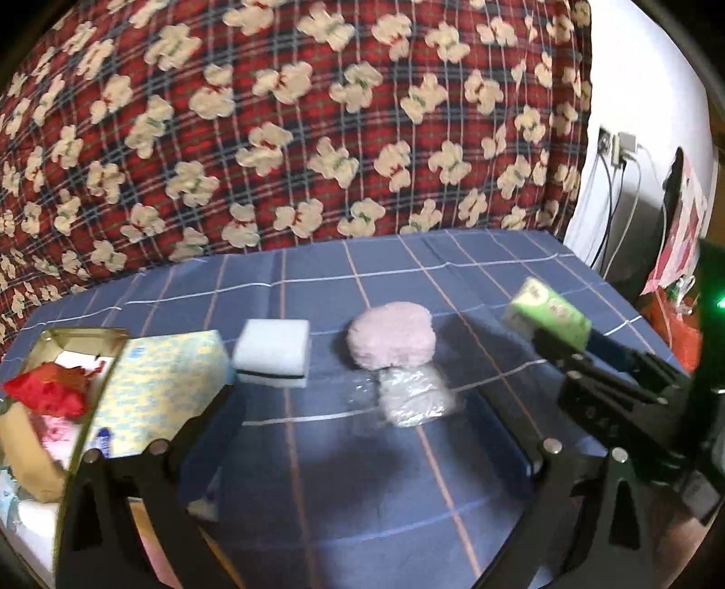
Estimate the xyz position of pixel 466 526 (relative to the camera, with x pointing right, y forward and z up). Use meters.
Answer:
(0.070, 0.122, -0.135)

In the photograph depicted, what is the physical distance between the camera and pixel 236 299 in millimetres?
304

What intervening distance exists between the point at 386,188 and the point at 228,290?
0.272m

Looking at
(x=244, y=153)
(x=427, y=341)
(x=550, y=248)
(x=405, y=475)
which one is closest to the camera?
(x=405, y=475)

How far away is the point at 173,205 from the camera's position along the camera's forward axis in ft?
1.014

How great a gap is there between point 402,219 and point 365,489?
393 mm

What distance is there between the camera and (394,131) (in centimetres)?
33.6

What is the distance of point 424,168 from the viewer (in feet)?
1.246

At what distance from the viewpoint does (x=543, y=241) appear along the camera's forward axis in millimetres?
440

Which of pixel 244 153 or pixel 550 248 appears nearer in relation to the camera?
pixel 244 153

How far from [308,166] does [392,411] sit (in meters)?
0.324

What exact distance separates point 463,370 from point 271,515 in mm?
187

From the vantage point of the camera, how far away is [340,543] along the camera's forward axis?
11.9 cm

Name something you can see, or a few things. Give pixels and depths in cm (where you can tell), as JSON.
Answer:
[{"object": "gold tin", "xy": [77, 338]}, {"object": "pink fluffy puff", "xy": [392, 335], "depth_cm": 20.2}, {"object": "red pouch", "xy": [45, 390]}, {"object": "yellow-and-blue tissue box", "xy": [159, 385], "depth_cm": 14.0}]

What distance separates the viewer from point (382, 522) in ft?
0.427

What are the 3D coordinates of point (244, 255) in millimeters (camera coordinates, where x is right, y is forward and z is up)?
(-163, 382, 80)

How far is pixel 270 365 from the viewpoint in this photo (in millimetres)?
196

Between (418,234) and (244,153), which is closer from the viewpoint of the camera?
(244,153)
